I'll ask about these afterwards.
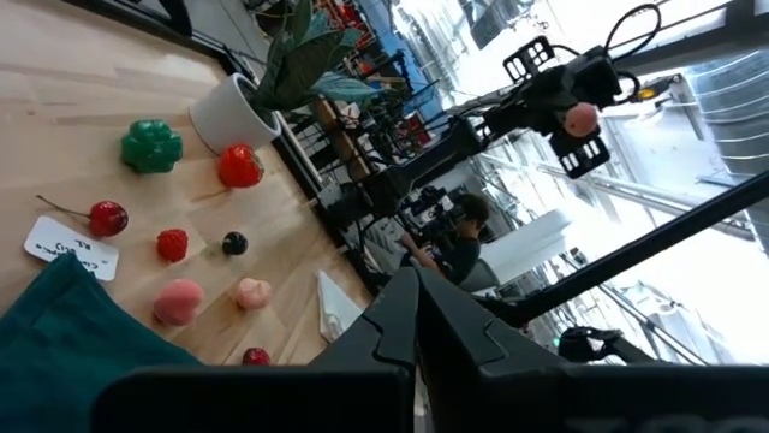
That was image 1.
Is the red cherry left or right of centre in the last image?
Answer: Left.
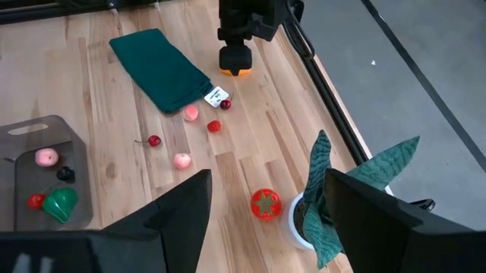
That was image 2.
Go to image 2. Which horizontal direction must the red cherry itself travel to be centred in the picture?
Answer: Right.
